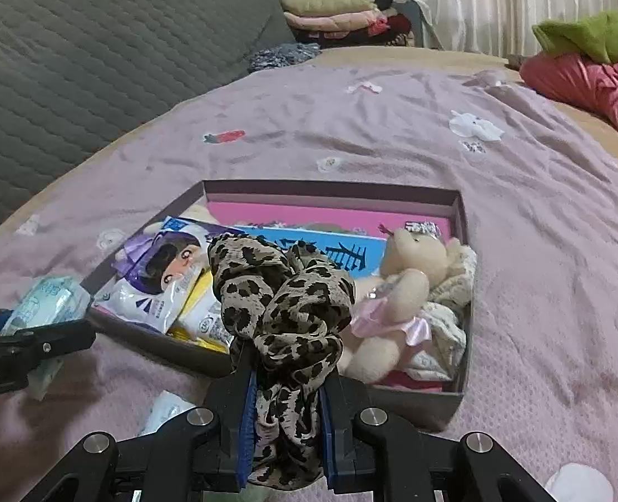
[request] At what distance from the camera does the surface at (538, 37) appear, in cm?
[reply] Around 65.4 centimeters.
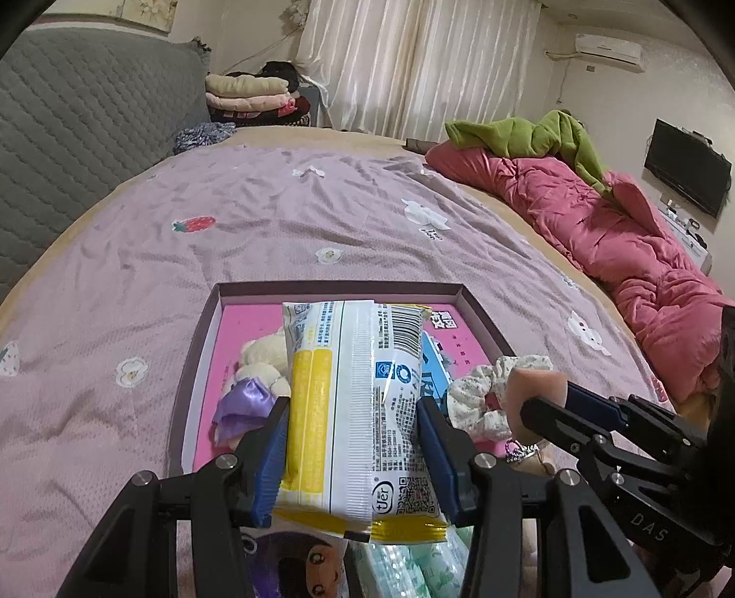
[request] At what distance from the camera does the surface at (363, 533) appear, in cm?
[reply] Around 8.1 centimeters.
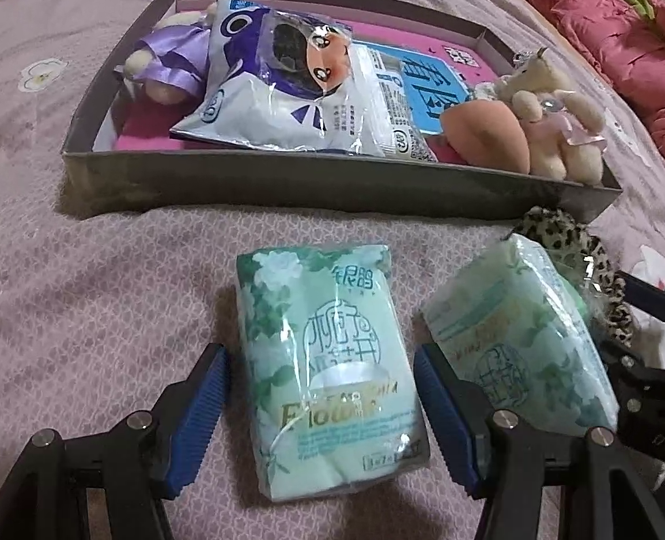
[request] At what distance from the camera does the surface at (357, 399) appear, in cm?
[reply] Around 9.3 centimeters.
